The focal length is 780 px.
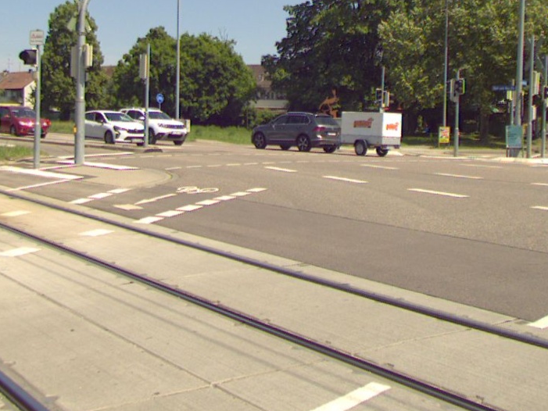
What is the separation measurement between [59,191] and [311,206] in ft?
15.7

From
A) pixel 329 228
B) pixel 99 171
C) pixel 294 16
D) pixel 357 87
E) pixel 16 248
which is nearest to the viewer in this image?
pixel 16 248

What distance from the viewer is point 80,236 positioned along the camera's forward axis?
367 inches

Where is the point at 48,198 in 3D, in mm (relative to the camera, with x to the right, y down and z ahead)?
(-3903, -110, 13132)

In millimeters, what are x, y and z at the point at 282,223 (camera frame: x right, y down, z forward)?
(102, 228, 10635)

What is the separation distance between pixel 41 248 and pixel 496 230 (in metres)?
5.64

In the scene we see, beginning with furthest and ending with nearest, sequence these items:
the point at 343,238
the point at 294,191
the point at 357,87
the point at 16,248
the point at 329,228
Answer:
the point at 357,87
the point at 294,191
the point at 329,228
the point at 343,238
the point at 16,248

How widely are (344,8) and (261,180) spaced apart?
5299 centimetres

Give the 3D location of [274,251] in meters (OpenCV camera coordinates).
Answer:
(-0.02, 0.49, 8.72)

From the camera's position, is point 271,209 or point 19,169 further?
point 19,169

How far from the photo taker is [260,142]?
34.6 metres

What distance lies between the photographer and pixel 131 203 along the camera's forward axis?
41.0 ft

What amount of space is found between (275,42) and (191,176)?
60.2m

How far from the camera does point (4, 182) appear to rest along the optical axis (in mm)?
15710

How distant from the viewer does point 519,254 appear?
878cm

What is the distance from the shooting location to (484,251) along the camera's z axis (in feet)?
29.1

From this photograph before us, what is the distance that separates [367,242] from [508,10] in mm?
44010

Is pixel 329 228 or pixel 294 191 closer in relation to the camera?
pixel 329 228

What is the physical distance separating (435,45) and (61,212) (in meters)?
41.2

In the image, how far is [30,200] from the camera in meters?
12.7

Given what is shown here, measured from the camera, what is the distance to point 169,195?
1355 cm

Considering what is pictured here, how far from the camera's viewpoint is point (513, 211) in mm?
12065

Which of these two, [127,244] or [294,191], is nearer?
[127,244]
